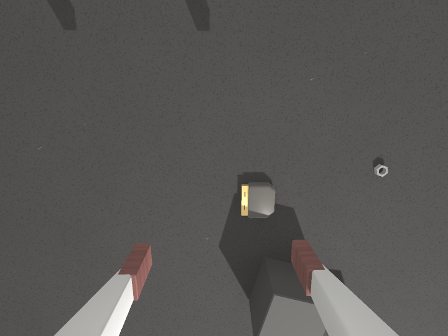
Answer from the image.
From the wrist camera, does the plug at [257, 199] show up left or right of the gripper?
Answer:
right
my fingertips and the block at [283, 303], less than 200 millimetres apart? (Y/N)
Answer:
Y
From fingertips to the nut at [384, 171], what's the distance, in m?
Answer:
0.18 metres
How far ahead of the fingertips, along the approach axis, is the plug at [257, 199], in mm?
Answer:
92 millimetres
